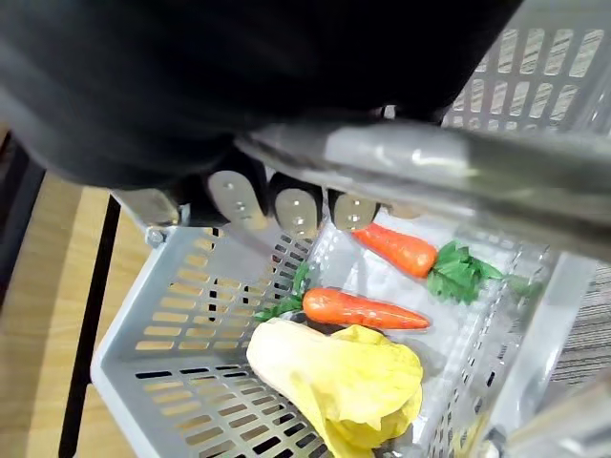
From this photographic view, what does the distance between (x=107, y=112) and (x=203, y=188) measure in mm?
38

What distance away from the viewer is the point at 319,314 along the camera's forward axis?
0.33 m

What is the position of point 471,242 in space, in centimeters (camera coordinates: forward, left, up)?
(28.9, -17.4, -0.3)

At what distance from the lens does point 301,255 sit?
0.35 m

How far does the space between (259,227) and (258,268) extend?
0.666 feet

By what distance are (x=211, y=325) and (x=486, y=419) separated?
0.746 feet

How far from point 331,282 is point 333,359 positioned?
4.12 inches

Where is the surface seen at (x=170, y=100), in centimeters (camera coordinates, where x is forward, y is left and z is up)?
(5.2, 2.3, 2.5)

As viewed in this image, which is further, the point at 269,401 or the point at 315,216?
the point at 269,401

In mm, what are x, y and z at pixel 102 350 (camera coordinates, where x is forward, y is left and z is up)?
(222, 151, -86)

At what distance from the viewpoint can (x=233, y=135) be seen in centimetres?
6.6

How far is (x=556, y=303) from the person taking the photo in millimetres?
119

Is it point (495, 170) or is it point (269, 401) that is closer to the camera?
point (495, 170)

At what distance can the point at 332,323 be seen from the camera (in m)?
0.33

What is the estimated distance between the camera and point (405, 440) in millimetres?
259

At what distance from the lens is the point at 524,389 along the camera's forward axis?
0.12 m

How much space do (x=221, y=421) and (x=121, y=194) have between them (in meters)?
0.20

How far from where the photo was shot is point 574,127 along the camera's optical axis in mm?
204

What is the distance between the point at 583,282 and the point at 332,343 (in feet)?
0.67

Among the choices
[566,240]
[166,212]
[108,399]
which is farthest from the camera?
[108,399]

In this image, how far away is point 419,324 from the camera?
273mm

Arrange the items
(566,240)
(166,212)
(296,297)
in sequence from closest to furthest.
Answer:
(566,240) → (166,212) → (296,297)
